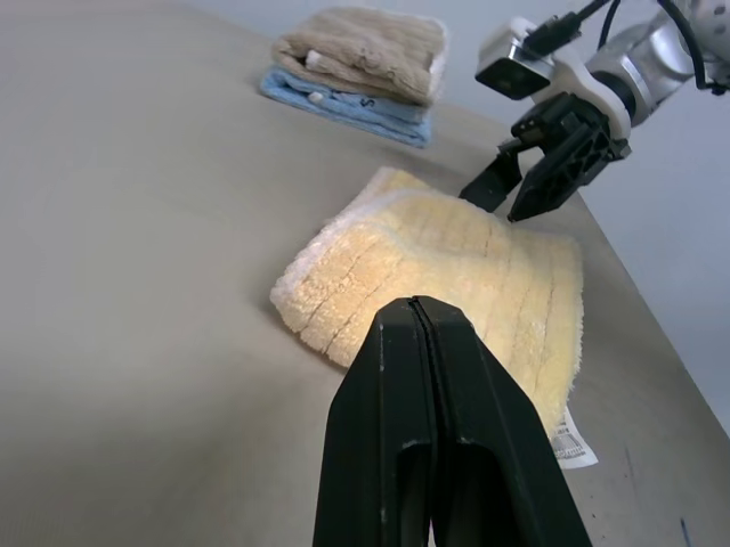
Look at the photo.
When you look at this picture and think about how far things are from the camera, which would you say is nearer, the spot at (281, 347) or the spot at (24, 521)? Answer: the spot at (24, 521)
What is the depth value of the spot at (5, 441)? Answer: 4.6 inches
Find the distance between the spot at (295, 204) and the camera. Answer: 10.2 inches
